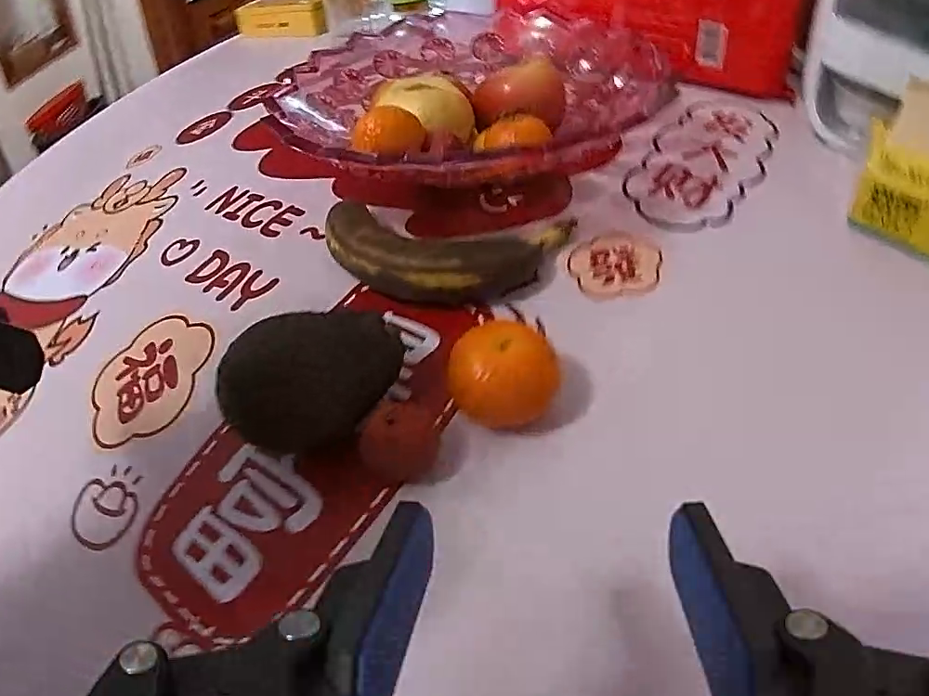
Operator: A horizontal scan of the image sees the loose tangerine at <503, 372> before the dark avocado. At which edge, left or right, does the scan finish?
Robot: Left
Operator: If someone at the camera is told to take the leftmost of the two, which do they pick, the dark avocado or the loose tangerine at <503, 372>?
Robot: The dark avocado
